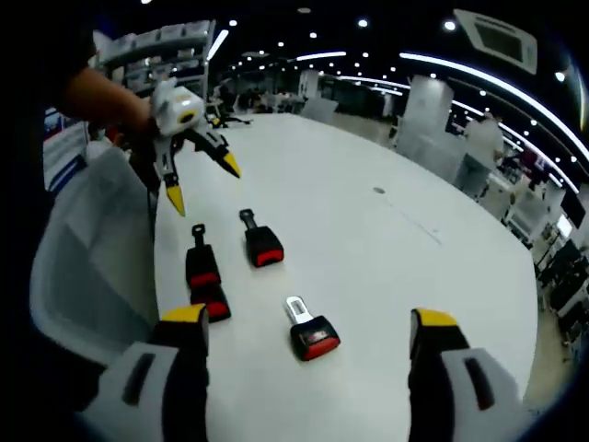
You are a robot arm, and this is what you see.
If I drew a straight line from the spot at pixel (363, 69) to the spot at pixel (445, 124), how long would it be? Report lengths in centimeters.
~305.4 cm

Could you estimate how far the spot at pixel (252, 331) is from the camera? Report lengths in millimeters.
~217 mm

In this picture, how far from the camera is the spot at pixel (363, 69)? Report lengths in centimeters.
~438.1 cm

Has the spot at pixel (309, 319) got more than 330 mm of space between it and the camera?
no

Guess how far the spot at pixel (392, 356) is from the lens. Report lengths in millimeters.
~196 mm

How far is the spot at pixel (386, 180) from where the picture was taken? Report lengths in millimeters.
~668 mm

